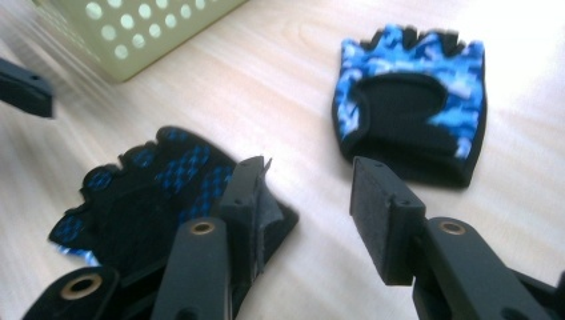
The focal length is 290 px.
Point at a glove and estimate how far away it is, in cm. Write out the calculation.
Location: (408, 110)
Edge pixels: (334, 92), (485, 114)
Size in the image = √((485 - 334)² + (114 - 92)²) = 153 px
True size ≈ 8.2 cm
Distance = focal length × true size / size in the image = 290 × 8.2 / 153 = 15.5 cm
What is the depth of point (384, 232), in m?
0.074
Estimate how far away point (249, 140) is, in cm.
17.8
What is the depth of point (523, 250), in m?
0.125
